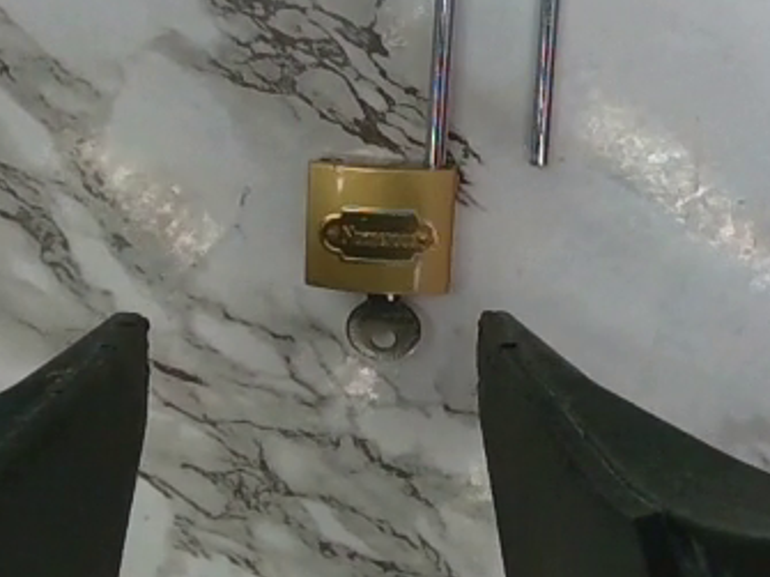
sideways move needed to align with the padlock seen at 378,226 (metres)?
0.013 metres to the right
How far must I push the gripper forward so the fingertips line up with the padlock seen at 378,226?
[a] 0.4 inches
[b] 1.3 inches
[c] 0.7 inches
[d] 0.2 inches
b
